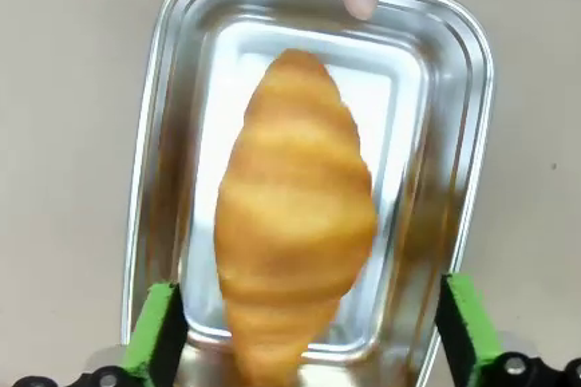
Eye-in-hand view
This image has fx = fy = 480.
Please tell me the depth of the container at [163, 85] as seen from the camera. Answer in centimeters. 17.2 cm
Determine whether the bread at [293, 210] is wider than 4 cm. yes
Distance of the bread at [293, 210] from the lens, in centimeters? 17.2 cm
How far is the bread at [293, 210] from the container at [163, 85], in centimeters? 6.6 cm
